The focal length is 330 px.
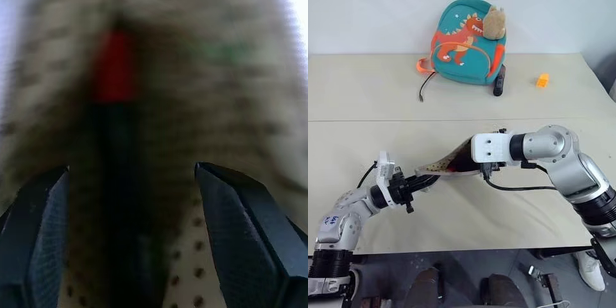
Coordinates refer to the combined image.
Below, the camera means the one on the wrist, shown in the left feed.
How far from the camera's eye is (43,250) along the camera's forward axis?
0.065 meters

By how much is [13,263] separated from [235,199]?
0.159 ft

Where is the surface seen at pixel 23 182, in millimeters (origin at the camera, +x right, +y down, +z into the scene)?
(-35, 8, 85)

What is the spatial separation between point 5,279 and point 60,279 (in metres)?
0.023

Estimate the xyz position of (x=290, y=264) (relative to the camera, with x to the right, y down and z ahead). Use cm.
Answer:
(2.4, 2.0, 6.1)

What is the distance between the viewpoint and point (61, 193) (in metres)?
0.080

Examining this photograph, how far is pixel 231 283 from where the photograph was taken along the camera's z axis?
0.260 feet

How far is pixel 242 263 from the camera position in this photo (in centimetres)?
7.3

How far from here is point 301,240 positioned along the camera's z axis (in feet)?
0.221

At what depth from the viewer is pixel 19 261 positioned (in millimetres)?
58

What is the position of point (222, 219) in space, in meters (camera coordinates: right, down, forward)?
(0.016, 0.016, 0.084)

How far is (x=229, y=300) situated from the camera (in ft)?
0.265

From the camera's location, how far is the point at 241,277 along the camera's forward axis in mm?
74

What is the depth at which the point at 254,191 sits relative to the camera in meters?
0.078
